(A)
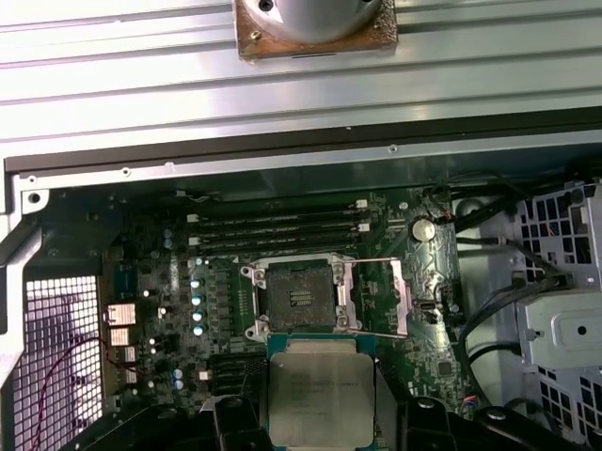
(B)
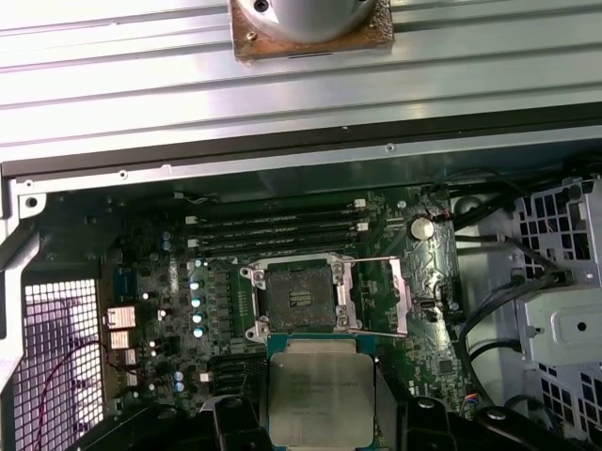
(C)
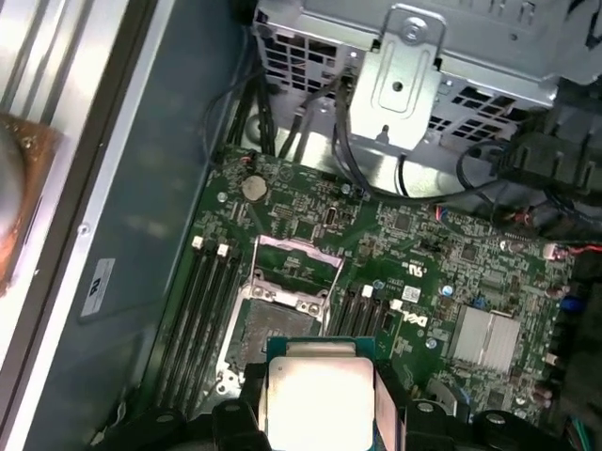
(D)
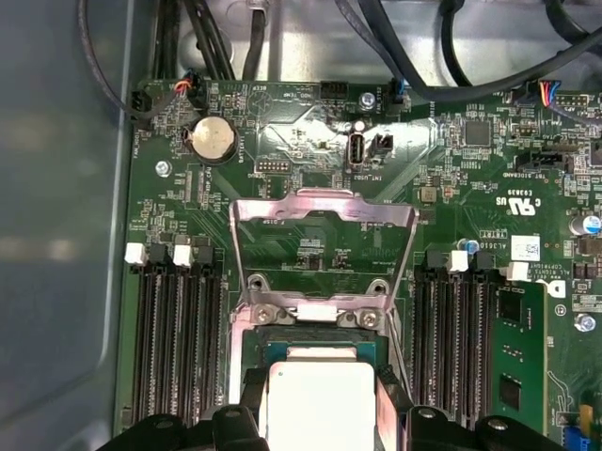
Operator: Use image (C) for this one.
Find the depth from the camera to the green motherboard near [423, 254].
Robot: 30.0 centimeters
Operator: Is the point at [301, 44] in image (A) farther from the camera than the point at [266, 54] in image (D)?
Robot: yes
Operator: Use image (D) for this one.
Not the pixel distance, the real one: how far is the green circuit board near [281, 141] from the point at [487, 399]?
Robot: 14.7 centimeters
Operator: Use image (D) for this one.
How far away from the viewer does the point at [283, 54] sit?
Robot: 19.3 centimeters
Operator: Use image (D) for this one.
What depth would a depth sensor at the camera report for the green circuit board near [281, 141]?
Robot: 17.5 centimeters
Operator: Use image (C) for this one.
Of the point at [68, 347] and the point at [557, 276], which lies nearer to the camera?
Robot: the point at [68, 347]
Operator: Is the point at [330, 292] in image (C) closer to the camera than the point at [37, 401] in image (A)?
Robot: no
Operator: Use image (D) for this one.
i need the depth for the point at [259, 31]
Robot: 19.5 centimeters
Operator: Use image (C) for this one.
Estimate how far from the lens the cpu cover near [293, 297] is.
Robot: 29.1 centimeters
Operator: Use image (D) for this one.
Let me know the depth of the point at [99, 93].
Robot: 15.2 centimeters
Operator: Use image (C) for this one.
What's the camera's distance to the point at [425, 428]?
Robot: 9.7 centimeters
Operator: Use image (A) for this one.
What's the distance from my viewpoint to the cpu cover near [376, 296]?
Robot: 33.1 centimeters
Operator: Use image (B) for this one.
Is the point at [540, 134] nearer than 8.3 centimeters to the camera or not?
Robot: no
